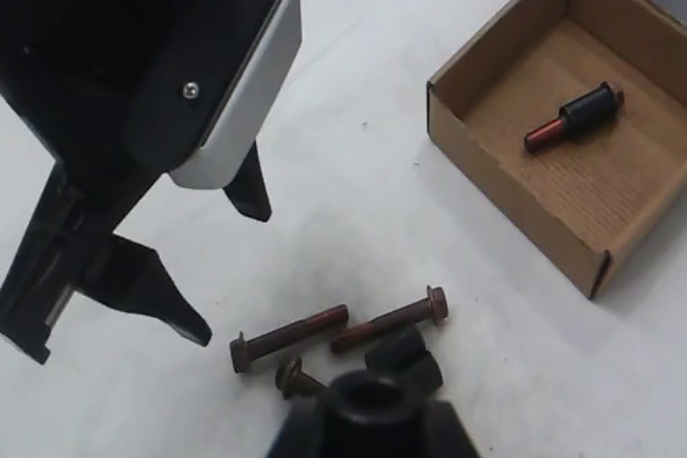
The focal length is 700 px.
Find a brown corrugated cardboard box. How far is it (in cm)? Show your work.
Location: (514, 206)
Endpoints: (495, 205), (679, 22)
Size in the image = sqrt((679 - 495)**2 + (205 - 22)**2) = 260 px
Actual size ~ 13.9 cm
Depth = focal length * actual size / size in the image = 700 * 13.9 / 260 = 37.4 cm
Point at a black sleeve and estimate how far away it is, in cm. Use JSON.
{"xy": [397, 350], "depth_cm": 34.1}
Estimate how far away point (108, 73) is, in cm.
20.8
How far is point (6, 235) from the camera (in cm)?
41.1
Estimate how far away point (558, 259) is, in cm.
36.4
